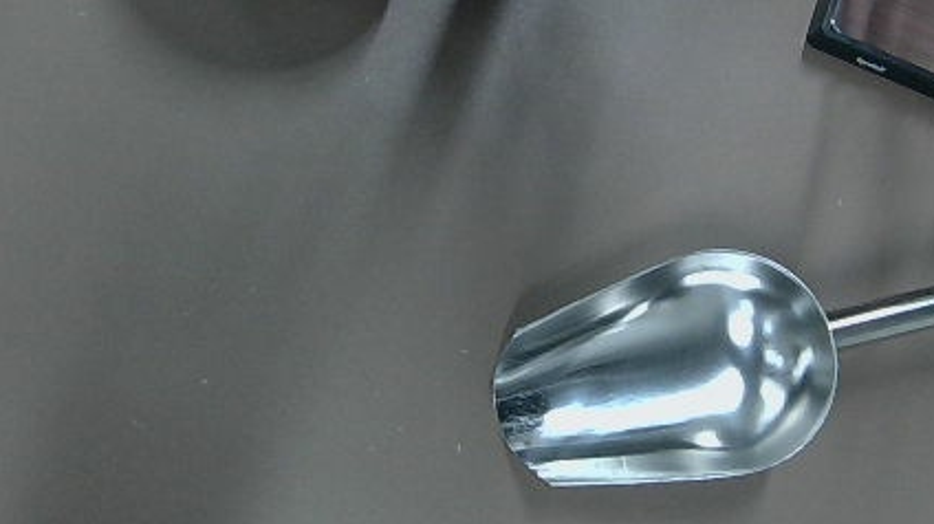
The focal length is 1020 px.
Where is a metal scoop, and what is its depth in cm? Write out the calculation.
Location: (692, 373)
Opposite edges: (754, 257), (768, 468)
Span in pixels = √((768 - 754)² + (468 - 257)²) = 211 px
Real span ≈ 9.2 cm
Depth = focal length · real span / span in pixels = 1020 · 9.2 / 211 = 44.5 cm
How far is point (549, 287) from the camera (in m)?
0.474
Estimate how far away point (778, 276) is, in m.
0.445
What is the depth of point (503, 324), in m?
0.468
